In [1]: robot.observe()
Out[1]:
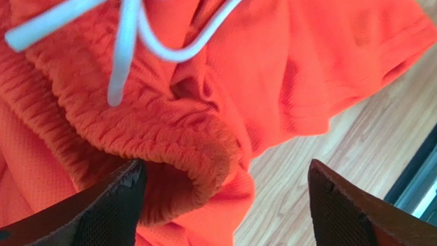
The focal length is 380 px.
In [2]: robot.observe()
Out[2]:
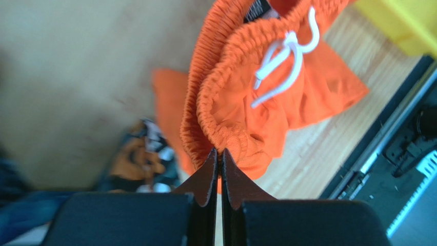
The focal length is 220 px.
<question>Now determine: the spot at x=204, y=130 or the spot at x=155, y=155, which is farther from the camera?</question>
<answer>The spot at x=155, y=155</answer>
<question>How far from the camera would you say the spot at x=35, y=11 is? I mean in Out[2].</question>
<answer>Approximately 13 inches</answer>
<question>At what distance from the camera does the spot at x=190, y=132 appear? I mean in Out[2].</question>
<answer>Approximately 6 inches</answer>
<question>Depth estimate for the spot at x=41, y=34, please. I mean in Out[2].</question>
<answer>Approximately 13 inches</answer>
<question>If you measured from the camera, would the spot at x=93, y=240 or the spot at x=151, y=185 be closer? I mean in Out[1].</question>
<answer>The spot at x=93, y=240</answer>
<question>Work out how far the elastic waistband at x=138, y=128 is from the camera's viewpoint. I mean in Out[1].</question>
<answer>Approximately 6 inches</answer>
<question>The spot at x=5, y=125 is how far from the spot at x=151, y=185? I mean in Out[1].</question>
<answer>Approximately 3 inches</answer>
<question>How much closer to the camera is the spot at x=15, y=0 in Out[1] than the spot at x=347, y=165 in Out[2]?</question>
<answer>11 inches</answer>
